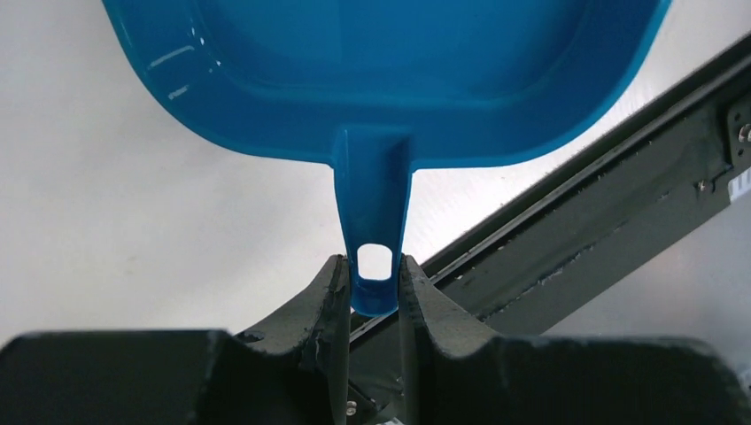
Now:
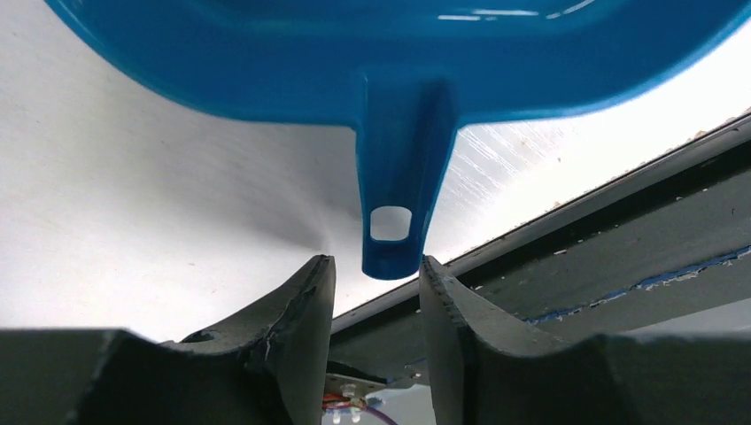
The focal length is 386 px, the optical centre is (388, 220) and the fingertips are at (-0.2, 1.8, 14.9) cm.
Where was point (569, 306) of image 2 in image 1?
[504, 301]
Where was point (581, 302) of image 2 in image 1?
[512, 295]
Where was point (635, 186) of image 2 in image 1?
[543, 193]
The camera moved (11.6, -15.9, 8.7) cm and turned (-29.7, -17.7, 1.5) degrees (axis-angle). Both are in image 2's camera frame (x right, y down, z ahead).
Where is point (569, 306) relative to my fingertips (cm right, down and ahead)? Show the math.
Match in image 1: (504, 301)
Lens distortion: small
Without the rotation = (504, 301) rotated by (29.7, 17.7, -1.5) degrees = (661, 85)
Shift in y = 85 - 306 = -221 px
Pixels from centre = 85 - 220 = -135 px
Depth = (focal length * move down - pixels from centre * move ahead) / shift = (386 * (-15.9) - (-135) * 8.7) / (-221) = (-6137.4 - (-1174.5)) / (-221) = -4962.9 / (-221) = 22.5 cm
Right of the camera = (x - centre x) * depth / focal length = (569 - 388) * 22.5 / 386 = 10.6 cm
Down from the camera = (y - centre y) * depth / focal length = (306 - 220) * 22.5 / 386 = 5.0 cm
From the fingertips = (right, down, depth) - fingertips = (10.6, 5.0, 22.5) - (-0.2, 1.8, 14.9) = (10.8, 3.2, 7.6) cm
Between the fingers? no
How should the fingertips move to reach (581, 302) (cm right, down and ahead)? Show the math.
Match in image 1: (512, 295)
Lens distortion: small
Without the rotation = (512, 295) rotated by (29.7, 17.7, -1.5) degrees = (674, 77)
Shift in y = 77 - 302 = -225 px
Pixels from centre = 77 - 220 = -143 px
Depth = (focal length * move down - pixels from centre * move ahead) / shift = (386 * (-15.9) - (-143) * 8.7) / (-225) = (-6137.4 - (-1244.1)) / (-225) = -4893.3 / (-225) = 21.7 cm
Right of the camera = (x - centre x) * depth / focal length = (581 - 388) * 21.7 / 386 = 10.8 cm
Down from the camera = (y - centre y) * depth / focal length = (302 - 220) * 21.7 / 386 = 4.6 cm
From the fingertips = (right, down, depth) - fingertips = (10.8, 4.6, 21.7) - (-0.2, 1.8, 14.9) = (11.0, 2.8, 6.8) cm
Between the fingers? no
